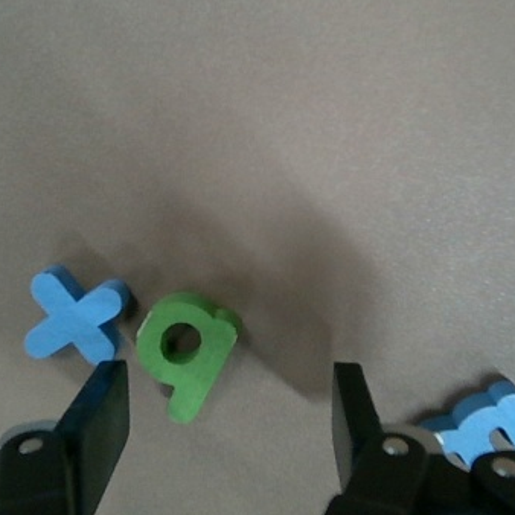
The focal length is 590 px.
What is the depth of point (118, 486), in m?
0.171
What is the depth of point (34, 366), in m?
0.164
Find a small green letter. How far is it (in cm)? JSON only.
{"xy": [191, 372], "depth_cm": 15.3}
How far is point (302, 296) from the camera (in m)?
0.160
